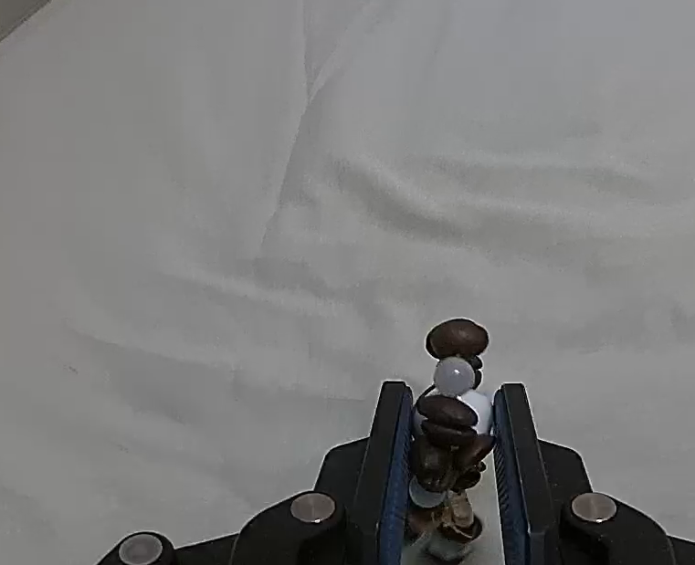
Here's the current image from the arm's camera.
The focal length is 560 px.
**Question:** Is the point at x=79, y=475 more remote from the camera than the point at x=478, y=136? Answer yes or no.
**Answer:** No.

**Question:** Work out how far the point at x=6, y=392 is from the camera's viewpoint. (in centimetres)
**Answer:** About 21.8 cm.

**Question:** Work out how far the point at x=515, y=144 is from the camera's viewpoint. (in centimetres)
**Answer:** About 25.6 cm.

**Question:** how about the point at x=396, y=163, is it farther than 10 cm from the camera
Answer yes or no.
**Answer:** Yes.

